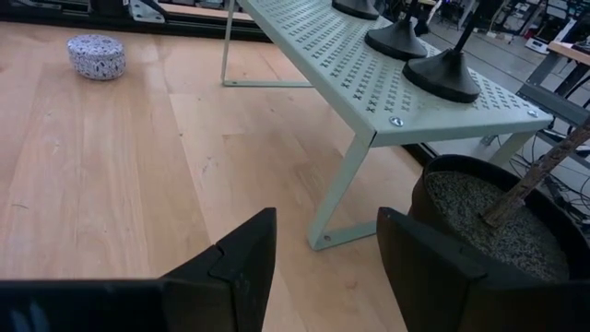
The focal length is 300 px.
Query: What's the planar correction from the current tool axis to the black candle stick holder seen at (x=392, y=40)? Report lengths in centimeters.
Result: 8.5 centimeters to the right / 7.1 centimeters up
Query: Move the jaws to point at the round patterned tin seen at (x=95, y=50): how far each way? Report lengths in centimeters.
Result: 25.6 centimeters to the left / 6.4 centimeters up
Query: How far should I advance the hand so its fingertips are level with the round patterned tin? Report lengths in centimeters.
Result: roughly 29.2 centimeters
